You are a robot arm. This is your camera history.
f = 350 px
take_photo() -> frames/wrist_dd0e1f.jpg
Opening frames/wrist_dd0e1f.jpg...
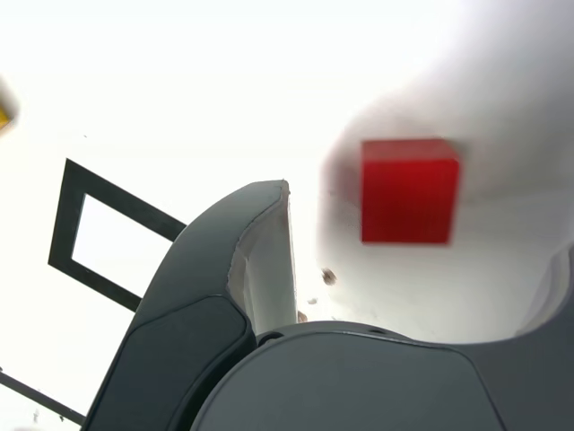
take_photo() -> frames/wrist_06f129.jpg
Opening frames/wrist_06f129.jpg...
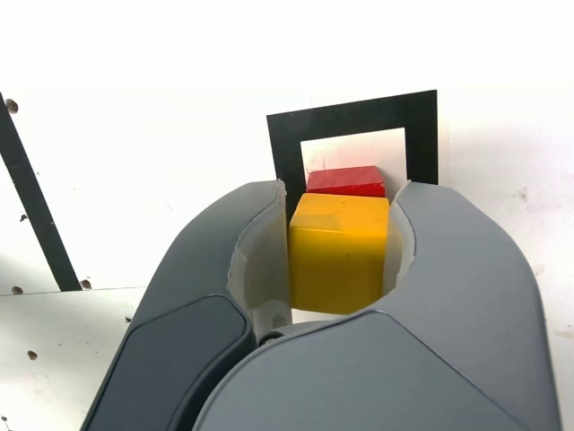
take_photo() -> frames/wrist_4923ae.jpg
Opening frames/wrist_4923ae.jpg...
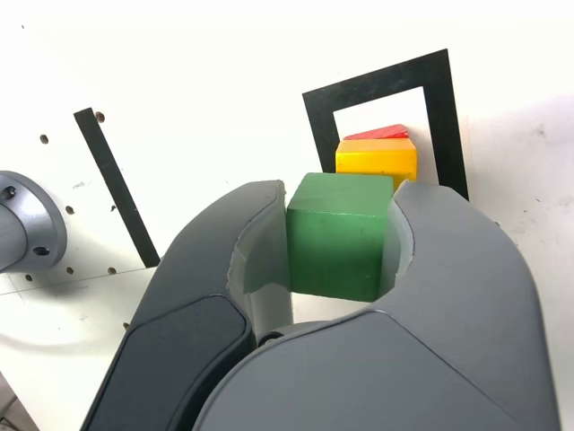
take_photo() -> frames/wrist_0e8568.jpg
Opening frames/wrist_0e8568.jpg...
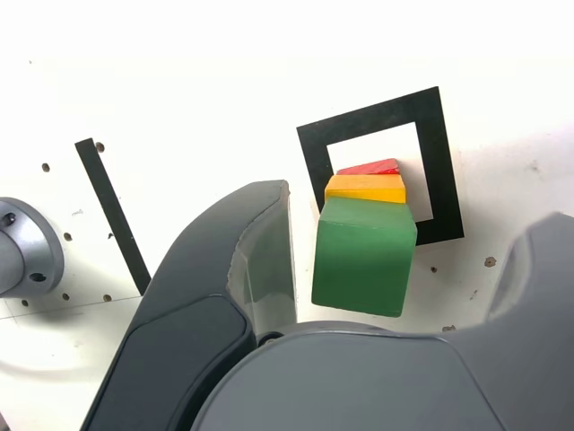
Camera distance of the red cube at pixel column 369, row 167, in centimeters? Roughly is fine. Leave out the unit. 23
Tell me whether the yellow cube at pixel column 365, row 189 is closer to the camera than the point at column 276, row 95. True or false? True
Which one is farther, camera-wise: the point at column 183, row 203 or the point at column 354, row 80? point at column 183, row 203
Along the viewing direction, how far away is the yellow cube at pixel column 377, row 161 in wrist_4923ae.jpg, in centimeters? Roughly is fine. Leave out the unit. 17
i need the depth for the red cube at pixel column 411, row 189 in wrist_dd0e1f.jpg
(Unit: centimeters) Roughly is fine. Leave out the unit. 15
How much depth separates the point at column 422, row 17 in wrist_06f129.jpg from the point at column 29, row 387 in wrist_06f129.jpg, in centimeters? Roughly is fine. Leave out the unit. 14
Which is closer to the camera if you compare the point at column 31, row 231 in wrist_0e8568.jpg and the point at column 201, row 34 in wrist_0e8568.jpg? point at column 201, row 34 in wrist_0e8568.jpg
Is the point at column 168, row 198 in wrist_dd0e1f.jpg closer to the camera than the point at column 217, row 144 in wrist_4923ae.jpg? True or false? True
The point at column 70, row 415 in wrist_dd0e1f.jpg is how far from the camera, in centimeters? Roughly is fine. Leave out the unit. 35
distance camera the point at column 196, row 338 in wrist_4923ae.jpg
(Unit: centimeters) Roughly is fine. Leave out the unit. 7
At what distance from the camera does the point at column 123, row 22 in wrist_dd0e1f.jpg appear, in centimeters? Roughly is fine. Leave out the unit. 18
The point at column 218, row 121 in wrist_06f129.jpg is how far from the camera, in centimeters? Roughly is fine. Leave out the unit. 21
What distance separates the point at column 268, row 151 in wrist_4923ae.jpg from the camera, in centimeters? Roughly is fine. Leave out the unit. 27
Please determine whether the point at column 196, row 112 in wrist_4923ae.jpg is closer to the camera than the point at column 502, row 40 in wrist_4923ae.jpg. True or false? False
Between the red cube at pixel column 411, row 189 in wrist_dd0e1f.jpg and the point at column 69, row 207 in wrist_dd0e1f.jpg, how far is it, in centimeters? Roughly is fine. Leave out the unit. 22
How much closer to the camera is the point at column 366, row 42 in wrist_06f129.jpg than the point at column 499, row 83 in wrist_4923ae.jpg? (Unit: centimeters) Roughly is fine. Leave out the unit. 3
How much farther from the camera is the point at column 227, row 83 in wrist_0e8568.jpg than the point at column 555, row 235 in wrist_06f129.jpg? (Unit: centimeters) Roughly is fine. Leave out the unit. 4
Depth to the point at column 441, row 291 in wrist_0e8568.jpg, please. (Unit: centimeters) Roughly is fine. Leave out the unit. 26
